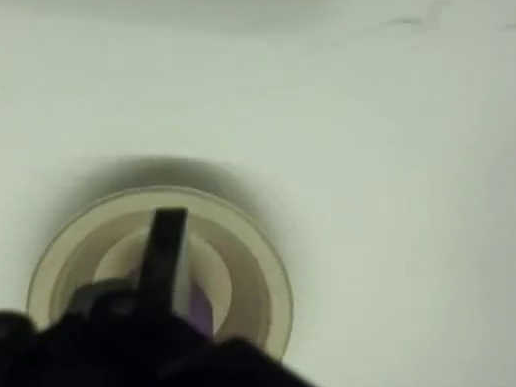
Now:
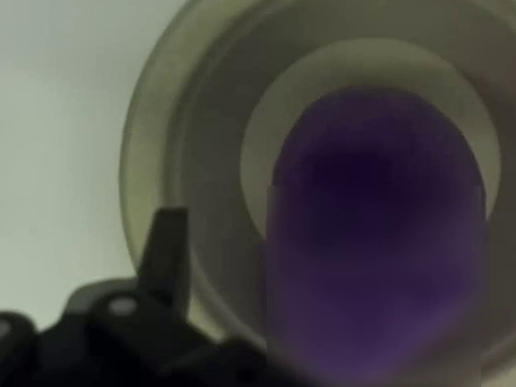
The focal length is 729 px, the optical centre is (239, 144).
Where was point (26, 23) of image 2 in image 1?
out of view
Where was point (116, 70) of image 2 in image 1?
[17, 260]
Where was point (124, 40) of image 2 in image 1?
[19, 243]
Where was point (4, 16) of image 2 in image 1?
out of view
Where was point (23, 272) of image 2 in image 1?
out of view
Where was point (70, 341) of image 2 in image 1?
on the gripper
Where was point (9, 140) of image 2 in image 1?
out of view
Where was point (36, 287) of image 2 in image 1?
out of view
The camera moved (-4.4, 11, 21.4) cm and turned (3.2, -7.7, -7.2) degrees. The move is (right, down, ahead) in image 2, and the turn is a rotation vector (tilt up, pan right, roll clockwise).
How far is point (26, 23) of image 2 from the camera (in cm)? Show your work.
Match in image 1: out of view, so can't triangulate
Depth by eye ≈ 25.4 cm
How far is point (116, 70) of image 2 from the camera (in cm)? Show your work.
Match in image 1: (17, 260)
Lens distortion: small
Corrected for the turn = (17, 260) rotated by (-3.2, 7.7, 7.2) degrees = (104, 275)
Parallax in y = 275 - 70 = 205 px
Pixels from centre = 275 - 144 = 131 px
Depth = (focal length * move down - pixels from centre * move ahead) / parallax = (729 * 11 - 131 * 21.4) / 205 = (8019 - 2803.4) / 205 = 5215.6 / 205 = 25.4 cm
